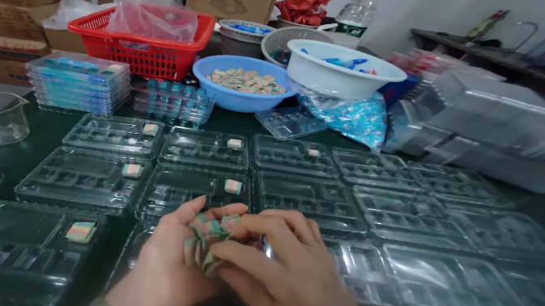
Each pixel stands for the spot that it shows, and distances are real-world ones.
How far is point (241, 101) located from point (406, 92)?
1.572 ft

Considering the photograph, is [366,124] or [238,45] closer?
[366,124]

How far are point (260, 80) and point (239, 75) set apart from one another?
0.232 ft

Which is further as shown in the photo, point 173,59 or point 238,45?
point 238,45

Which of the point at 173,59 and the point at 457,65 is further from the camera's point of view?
the point at 457,65

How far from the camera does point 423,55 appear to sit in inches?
39.56

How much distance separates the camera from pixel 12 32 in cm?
92.2

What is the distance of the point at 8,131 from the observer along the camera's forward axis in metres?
0.349

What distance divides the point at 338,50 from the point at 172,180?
1.928 ft

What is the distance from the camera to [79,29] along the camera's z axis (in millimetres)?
435

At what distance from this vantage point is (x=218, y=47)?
83.8cm

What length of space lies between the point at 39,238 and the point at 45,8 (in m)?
1.460

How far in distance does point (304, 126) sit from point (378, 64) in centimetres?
28.3

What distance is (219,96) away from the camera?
54.1 cm

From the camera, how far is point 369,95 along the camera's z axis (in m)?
0.609

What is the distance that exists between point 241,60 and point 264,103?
18.3 cm

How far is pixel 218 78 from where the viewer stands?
0.639 metres

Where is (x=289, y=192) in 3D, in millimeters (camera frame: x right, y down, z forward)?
(23, 80, 448)

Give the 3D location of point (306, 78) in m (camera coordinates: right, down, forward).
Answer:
(0.075, -0.216, 0.557)

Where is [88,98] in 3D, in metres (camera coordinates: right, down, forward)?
(-0.338, -0.128, 0.399)

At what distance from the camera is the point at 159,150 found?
0.412 metres
